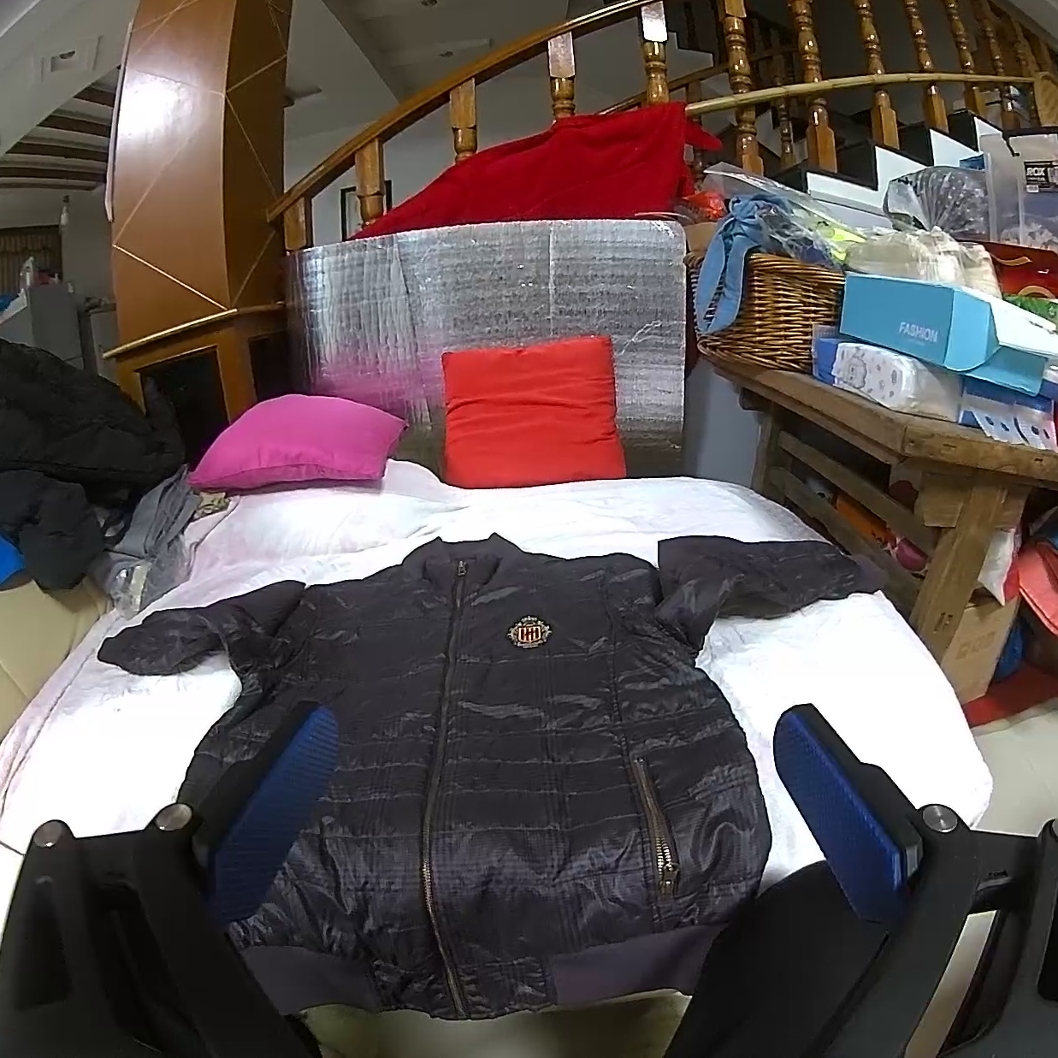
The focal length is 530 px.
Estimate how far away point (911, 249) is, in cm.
57.2
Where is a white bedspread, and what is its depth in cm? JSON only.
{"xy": [121, 731], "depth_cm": 45.8}
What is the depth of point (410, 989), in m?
0.303
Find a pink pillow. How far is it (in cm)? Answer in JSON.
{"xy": [292, 438], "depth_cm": 87.4}
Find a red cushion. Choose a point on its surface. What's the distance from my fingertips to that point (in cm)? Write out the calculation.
Where the fingertips would meet: pixel (554, 694), depth ≈ 12.9 cm
Red cushion: pixel (530, 415), depth ≈ 117.6 cm
Ahead = object depth - fingertip depth = 117.6 - 12.9 = 104.7 cm
Right of the fingertips ≈ -4.5 cm
Down from the fingertips ≈ -34.1 cm
Total distance = sqrt(ahead^2 + right^2 + down^2) = sqrt(104.7^2 + (-4.5)^2 + (-34.1)^2) = 110.2 cm
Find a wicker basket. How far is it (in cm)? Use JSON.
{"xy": [787, 295], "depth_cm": 79.7}
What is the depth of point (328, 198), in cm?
296.4
